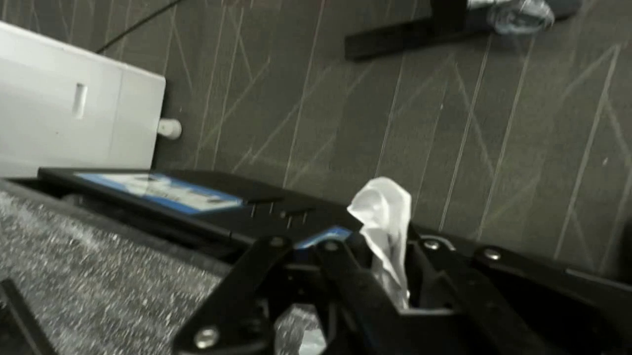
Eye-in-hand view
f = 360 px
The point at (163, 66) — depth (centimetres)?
approx. 147.5 cm
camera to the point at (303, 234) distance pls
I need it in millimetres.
approx. 601 mm
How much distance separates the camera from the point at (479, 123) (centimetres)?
approx. 105.9 cm
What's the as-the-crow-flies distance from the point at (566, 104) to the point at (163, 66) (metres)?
approx. 1.416 m
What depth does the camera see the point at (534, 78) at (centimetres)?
approx. 100.9 cm
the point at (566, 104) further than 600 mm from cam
yes
